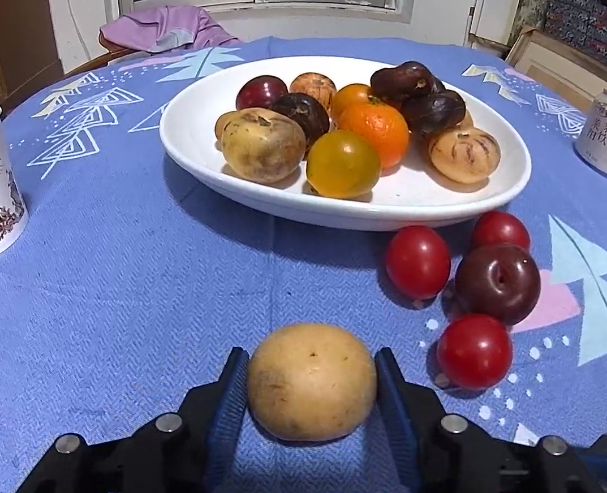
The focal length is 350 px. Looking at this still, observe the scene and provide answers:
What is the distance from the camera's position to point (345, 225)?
15.6 centimetres

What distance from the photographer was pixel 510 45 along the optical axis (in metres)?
1.184

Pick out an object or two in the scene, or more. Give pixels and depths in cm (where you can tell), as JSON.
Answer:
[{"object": "white oval plate", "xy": [202, 154]}, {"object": "dark plum", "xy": [496, 281], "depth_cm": 12.5}, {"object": "drink can", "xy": [606, 132]}, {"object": "tan round fruit", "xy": [312, 381], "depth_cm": 9.6}, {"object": "blue tablecloth", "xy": [100, 295], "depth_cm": 14.8}]

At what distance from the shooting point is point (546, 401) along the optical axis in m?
0.116

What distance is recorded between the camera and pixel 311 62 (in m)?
0.310

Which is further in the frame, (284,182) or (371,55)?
(371,55)

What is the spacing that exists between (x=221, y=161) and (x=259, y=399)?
15.8 cm

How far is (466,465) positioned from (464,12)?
1.640 meters

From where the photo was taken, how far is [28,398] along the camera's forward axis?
106 mm

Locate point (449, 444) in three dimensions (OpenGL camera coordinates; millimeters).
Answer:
(34, -46, -67)

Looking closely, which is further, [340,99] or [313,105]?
[340,99]

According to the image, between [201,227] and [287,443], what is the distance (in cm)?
11.9

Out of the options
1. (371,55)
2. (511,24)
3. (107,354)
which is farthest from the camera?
(511,24)

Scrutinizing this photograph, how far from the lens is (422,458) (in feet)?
0.215

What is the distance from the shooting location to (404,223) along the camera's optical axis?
0.480ft

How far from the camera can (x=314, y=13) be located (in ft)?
3.656

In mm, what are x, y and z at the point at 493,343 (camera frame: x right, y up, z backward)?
(69, -34, -110)

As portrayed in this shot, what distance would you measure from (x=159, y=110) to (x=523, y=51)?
1.538 metres
